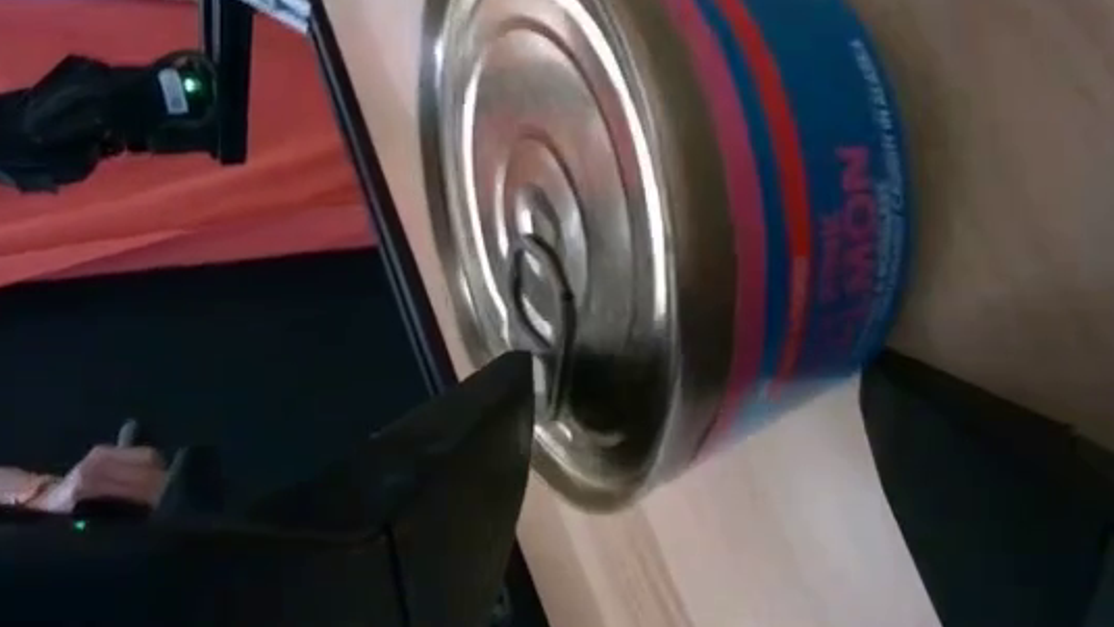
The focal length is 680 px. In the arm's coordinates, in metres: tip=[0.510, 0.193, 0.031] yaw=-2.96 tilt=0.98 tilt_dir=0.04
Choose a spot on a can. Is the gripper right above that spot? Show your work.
Can: pixel (690, 201)
Where the gripper would land: (706, 376)
Gap right in the picture: about 0.018 m (measured in the arm's xy plane; from this camera angle, the point appears left of the landing spot)
Gap up in the picture: about 0.032 m
Picture right, in the arm's axes = (cos(yaw), sin(yaw)) = (cos(-2.96), sin(-2.96)) = (-0.984, -0.181)
Picture up, in the arm's axes = (-sin(yaw), cos(yaw)) = (0.181, -0.984)
Move = gap right * picture right + gap up * picture up = 0.018 * (-0.984, -0.181) + 0.032 * (0.181, -0.984) = (-0.012, -0.035) m
Goal = tip + move = (0.510, 0.193) + (-0.012, -0.035) = (0.498, 0.158) m
Distance to move = sqrt((-0.012)^2 + (-0.035)^2) = 0.037 m
Lined up (within 0.02 m)? 0.037 >= 0.02, so no
